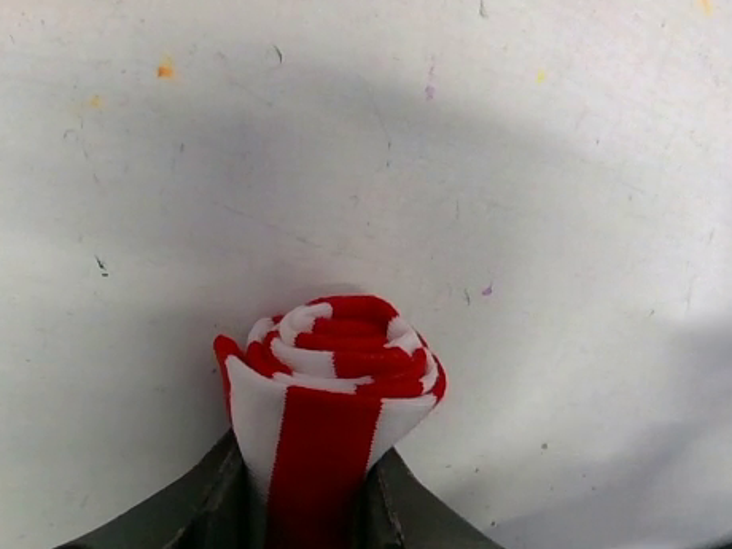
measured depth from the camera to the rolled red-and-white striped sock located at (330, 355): 0.11 meters
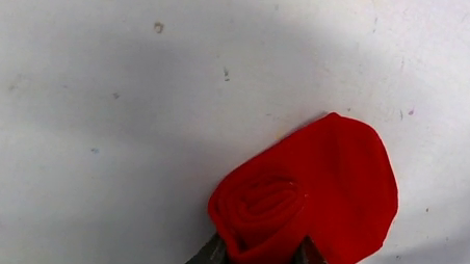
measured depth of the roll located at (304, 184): 0.15 meters
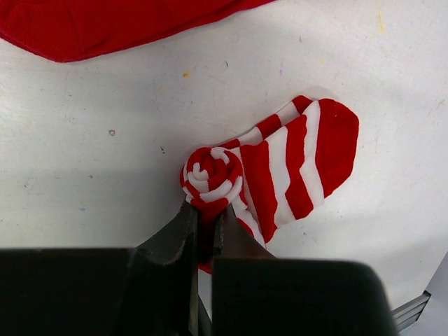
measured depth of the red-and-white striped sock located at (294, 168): 0.18 meters
